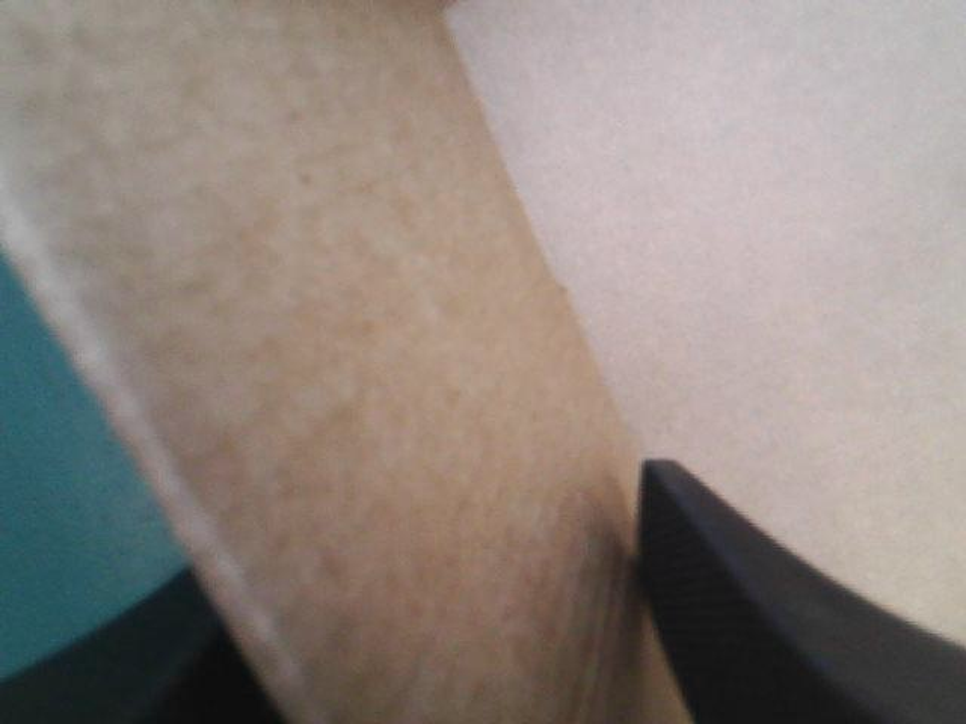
Q: The gripper must shift which way to line up with the teal-green cover located at 61,500, left or right?
A: left
Q: Give the along-axis distance from the fingertip plane to the teal-green cover located at 61,500. (Unit: inches) A rough figure will do.
A: 2
